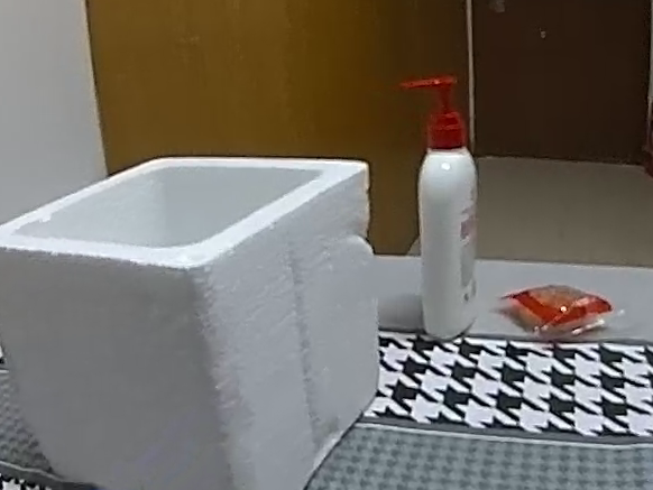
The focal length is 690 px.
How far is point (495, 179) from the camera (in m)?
3.641
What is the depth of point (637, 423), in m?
0.425
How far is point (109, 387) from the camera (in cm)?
32.5
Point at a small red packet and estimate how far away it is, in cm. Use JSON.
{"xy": [555, 313], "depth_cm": 53.0}
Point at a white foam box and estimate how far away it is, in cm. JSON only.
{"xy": [182, 313], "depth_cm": 28.3}
